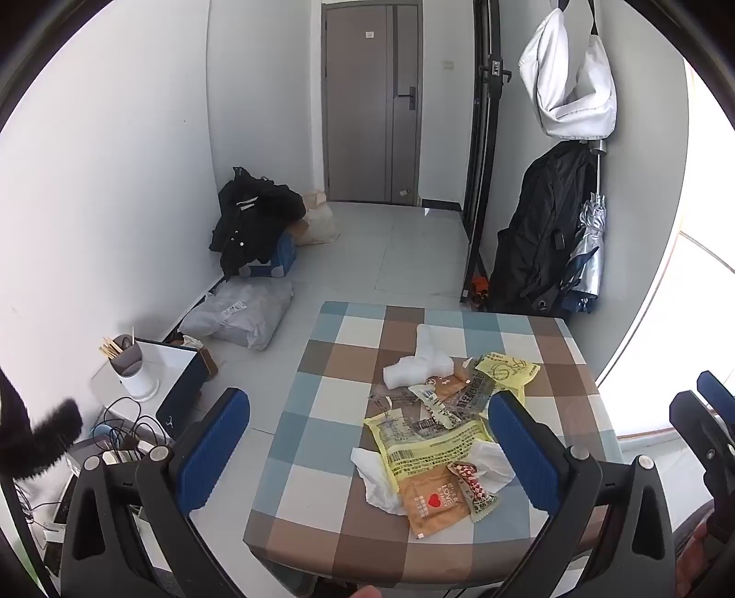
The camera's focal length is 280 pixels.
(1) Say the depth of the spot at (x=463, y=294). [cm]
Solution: about 114.7 cm
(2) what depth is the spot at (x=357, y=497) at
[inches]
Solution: about 9.1 in
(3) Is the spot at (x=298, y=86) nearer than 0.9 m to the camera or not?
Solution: nope
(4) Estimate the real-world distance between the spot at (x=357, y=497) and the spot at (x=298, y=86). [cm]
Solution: about 235.9 cm
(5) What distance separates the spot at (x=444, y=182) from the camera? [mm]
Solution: about 2194 mm
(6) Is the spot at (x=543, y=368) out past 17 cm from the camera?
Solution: yep
